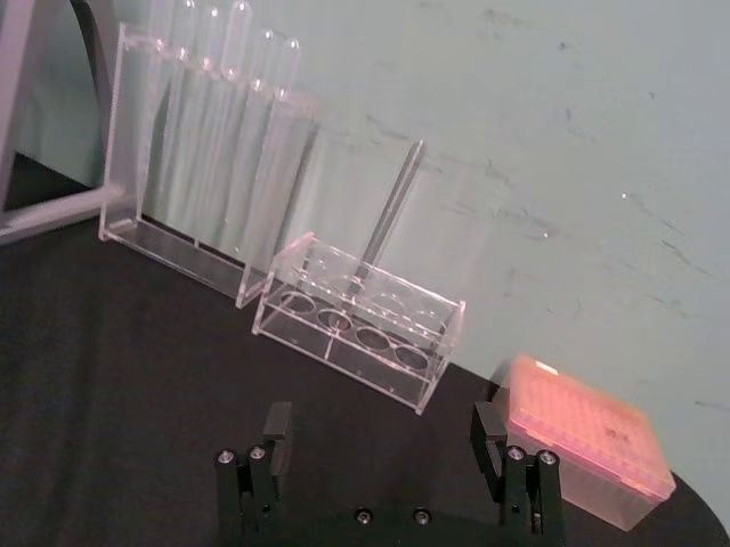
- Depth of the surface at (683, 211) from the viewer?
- 33.5 centimetres
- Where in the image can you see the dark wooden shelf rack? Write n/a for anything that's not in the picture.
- n/a
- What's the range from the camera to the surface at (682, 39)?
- 29.9 centimetres
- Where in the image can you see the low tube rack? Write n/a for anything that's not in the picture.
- (359, 331)
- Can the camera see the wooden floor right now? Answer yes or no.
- no
